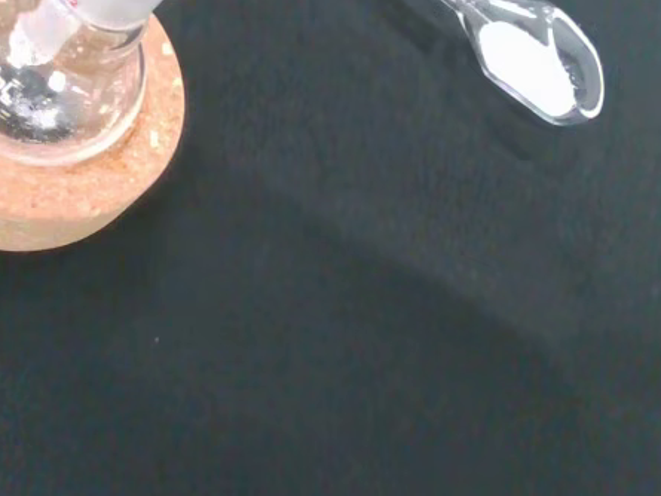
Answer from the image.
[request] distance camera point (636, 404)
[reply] 13.9 inches
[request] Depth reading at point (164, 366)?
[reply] 10.1 inches
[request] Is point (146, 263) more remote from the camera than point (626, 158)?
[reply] no
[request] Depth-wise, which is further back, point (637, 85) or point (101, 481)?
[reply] point (637, 85)
